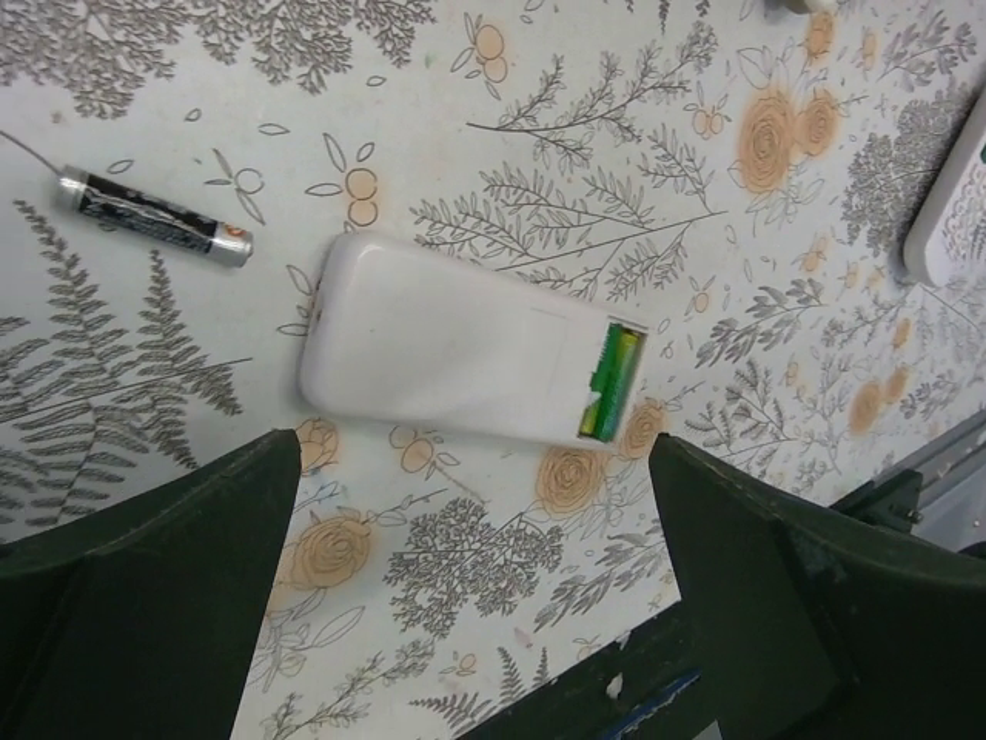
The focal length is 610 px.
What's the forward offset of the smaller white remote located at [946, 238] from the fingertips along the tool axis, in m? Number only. 0.206
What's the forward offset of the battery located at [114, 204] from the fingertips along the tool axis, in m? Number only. 0.034
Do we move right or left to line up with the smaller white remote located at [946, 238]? right
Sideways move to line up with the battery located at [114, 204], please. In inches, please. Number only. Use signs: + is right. -3.2
